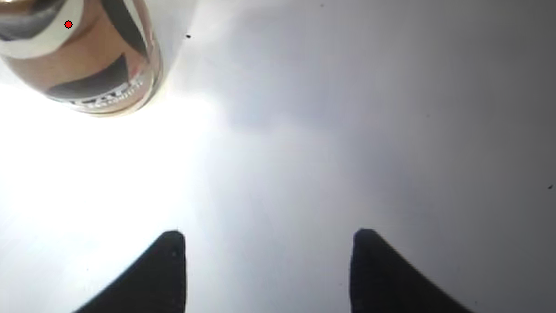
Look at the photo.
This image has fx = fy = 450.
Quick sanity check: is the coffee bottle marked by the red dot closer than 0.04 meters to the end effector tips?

No.

